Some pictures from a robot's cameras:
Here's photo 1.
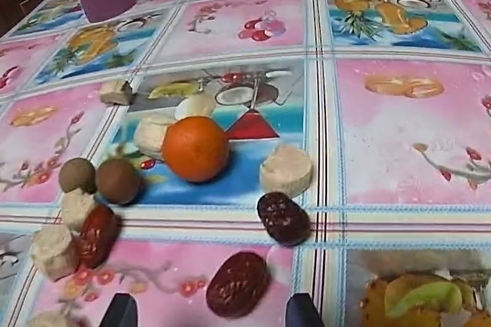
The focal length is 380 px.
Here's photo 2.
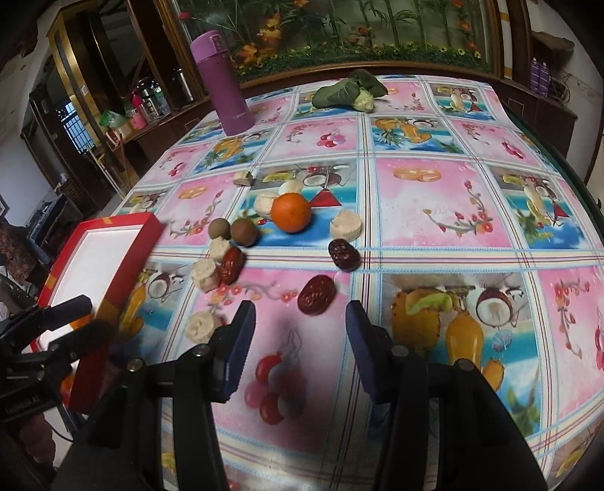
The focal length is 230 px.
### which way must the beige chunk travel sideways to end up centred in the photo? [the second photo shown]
right

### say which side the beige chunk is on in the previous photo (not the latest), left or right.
left

